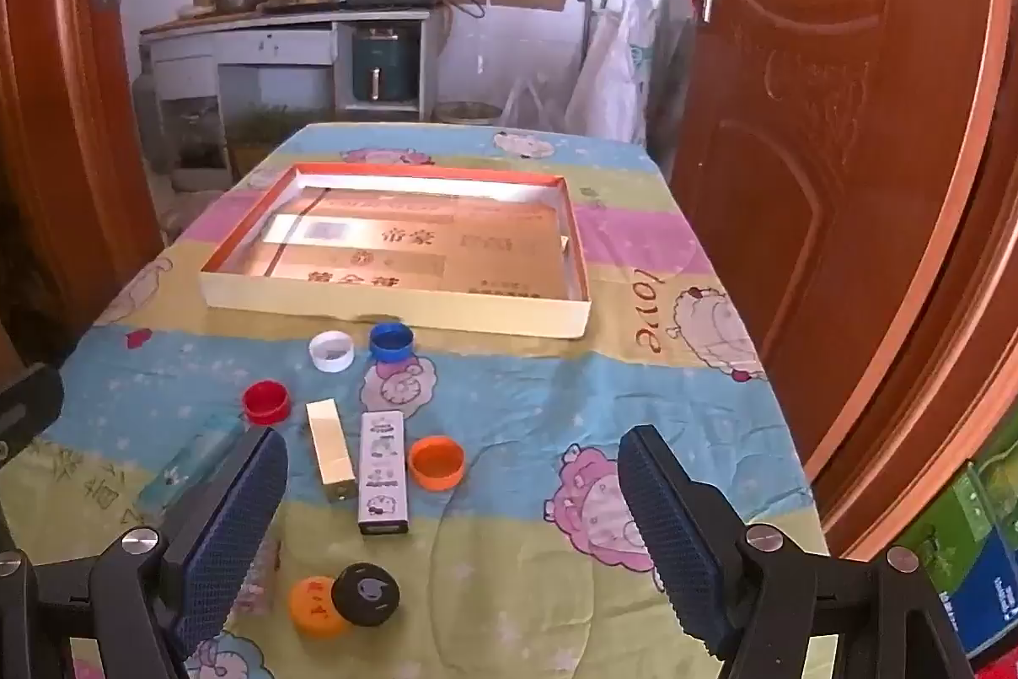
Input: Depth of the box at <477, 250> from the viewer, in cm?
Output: 46.1 centimetres
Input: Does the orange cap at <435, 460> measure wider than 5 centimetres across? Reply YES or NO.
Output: NO
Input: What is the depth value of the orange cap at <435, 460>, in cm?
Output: 27.6 centimetres
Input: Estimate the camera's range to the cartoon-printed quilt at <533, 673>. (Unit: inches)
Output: 7.2 inches
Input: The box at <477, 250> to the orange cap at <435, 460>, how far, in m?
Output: 0.227 metres
